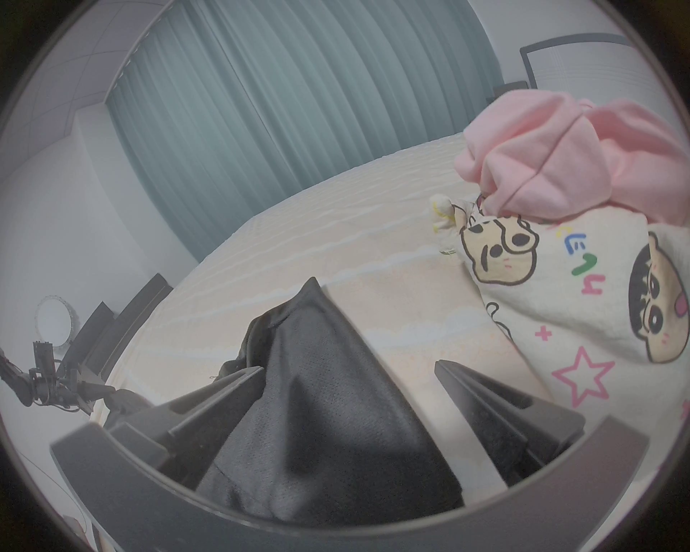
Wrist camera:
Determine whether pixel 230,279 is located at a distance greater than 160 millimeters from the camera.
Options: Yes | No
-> Yes
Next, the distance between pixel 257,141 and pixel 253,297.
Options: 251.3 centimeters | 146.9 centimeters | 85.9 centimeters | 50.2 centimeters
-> 146.9 centimeters
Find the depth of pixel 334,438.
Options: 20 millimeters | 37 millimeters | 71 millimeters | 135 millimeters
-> 71 millimeters
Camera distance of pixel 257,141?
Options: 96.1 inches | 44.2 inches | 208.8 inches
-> 44.2 inches
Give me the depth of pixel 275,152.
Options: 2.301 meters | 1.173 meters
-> 1.173 meters
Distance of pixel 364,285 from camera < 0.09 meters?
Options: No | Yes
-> No
